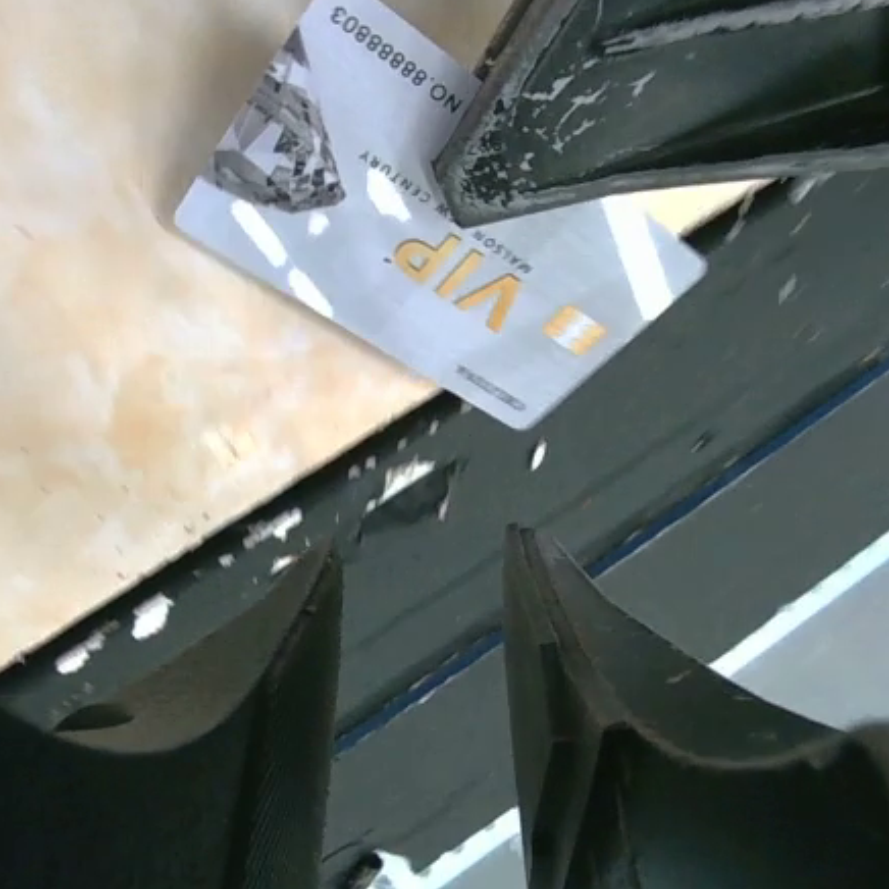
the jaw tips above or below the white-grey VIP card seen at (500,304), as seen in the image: Below.
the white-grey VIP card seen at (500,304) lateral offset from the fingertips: Right: 1.3 centimetres.
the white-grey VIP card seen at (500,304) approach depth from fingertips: 5.5 centimetres.
